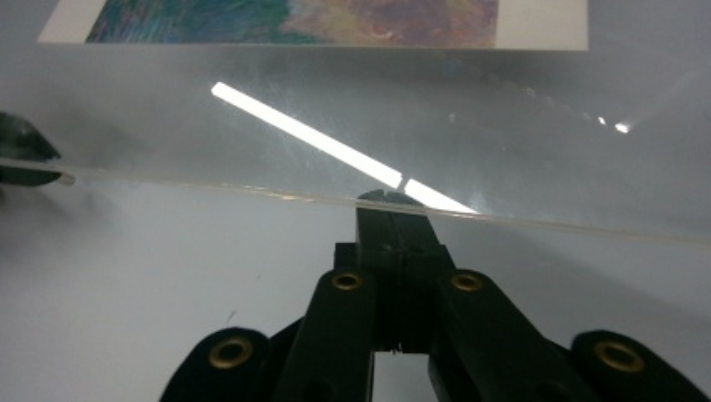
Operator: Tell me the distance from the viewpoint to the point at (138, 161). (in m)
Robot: 0.202 meters
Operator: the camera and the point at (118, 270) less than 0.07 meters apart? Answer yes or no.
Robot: No
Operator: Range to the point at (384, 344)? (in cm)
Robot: 7.9 centimeters
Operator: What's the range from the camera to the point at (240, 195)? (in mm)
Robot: 166 millimeters
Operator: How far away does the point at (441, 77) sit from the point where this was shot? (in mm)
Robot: 152 millimeters
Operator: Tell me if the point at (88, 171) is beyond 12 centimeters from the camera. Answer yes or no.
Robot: Yes
